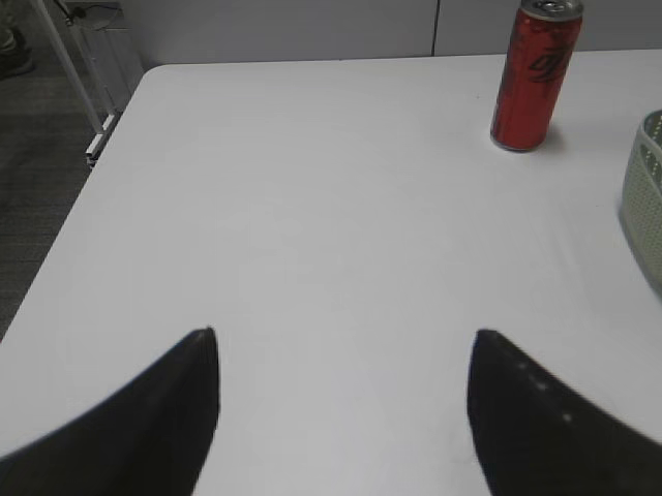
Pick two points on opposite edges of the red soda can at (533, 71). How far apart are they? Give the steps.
Real size ≈ 5.7 cm
Edge pixels: (505, 64), (563, 80)
Apparent size = √((563 − 505)² + (80 − 64)²) = 60 px
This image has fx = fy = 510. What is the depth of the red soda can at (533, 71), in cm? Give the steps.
Depth = focal length × real size / apparent size = 510 × 5.7 / 60 = 48.5 cm
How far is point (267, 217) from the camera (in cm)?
51.9
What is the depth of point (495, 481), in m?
0.102
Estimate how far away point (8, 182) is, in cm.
170.0
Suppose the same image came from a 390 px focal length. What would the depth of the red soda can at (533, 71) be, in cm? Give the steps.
Depth = focal length × real size / apparent size = 390 × 5.7 / 60 = 37.0 cm
